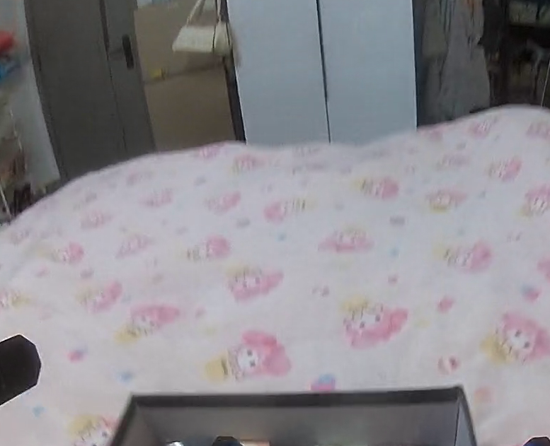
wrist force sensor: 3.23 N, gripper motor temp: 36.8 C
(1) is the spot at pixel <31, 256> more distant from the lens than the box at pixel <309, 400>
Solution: yes
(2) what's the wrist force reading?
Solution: 3.23 N
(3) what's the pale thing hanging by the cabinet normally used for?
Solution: carrying personal items
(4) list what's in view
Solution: A bed with a patterned cover, a dark-framed tray or box at the bottom edge, a white cabinet, a grey door, a hanging bag, brown cardboard and some hanging clothes.
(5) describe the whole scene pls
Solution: The camera looks across a bed whose white cover is printed with pink and yellow cartoon characters. A dark-rimmed, open container sits at the bottom edge, and a black rounded part pokes in at the left. Behind the bed are a grey door, some brown cardboard, a pale bag hanging up, a white cabinet and hanging clothes.
